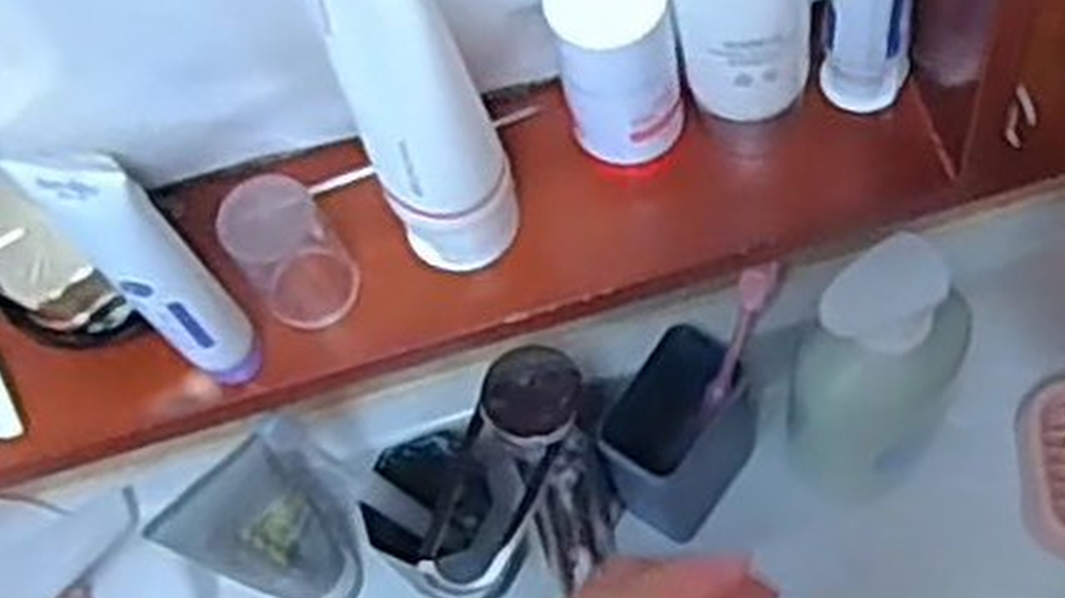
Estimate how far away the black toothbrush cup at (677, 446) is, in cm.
67.8
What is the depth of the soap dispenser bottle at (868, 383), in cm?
63.9
